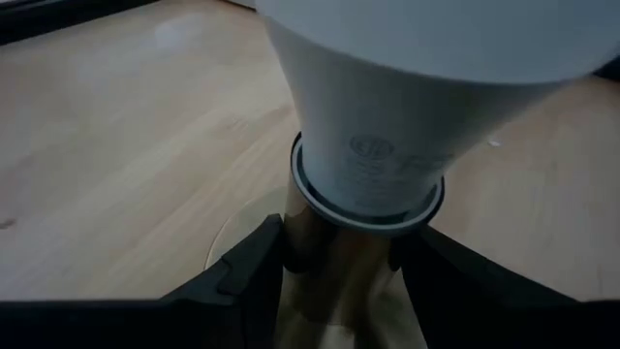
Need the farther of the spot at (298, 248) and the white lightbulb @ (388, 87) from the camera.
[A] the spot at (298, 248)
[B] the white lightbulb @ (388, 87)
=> [A] the spot at (298, 248)
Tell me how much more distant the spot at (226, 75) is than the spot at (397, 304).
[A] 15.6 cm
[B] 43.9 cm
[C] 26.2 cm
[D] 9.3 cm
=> [D] 9.3 cm
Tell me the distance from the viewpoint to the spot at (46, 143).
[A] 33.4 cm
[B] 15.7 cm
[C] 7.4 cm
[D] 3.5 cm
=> [B] 15.7 cm
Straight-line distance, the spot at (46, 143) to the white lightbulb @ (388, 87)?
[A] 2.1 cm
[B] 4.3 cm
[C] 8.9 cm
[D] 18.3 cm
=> [D] 18.3 cm
